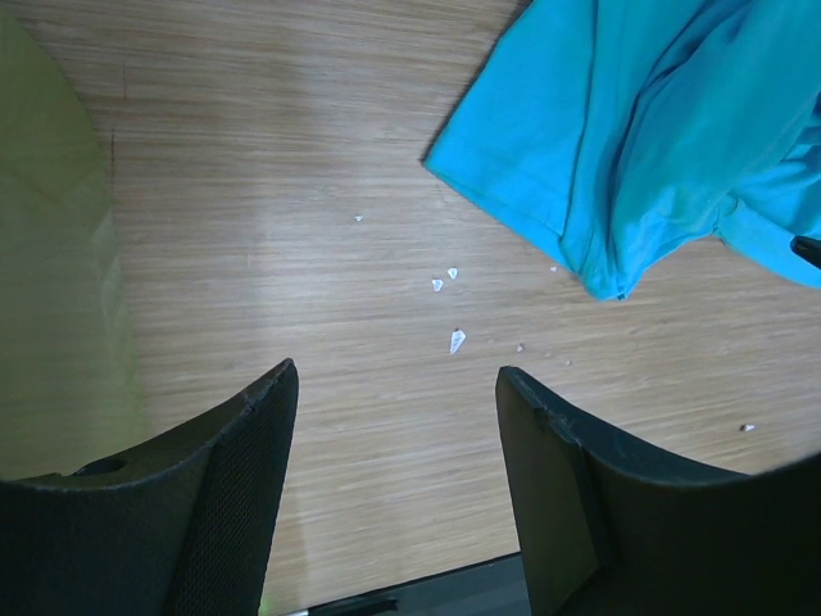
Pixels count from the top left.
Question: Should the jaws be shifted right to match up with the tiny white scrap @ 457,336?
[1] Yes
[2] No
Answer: [1]

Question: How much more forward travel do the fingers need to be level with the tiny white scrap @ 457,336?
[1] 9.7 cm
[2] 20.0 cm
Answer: [1]

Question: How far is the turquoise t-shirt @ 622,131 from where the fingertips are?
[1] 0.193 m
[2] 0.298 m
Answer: [1]

